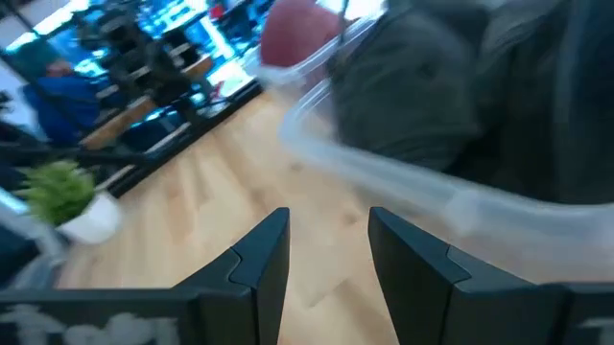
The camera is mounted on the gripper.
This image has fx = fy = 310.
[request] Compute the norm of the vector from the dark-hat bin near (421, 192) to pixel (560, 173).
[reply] About 8.0 centimetres apart.
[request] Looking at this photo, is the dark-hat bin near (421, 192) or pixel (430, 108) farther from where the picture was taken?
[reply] Farther: pixel (430, 108)
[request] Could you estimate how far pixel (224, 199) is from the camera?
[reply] The depth is 47.8 centimetres.
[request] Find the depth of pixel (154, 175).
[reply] About 69.4 centimetres from the camera.
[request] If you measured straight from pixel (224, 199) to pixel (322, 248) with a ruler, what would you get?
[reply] I get 22.0 centimetres.
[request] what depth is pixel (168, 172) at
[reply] Close to 67.0 centimetres.
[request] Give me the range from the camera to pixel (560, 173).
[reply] It's roughly 14.4 centimetres from the lens.
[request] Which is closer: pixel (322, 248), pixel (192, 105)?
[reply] Pixel (322, 248) sits closer.
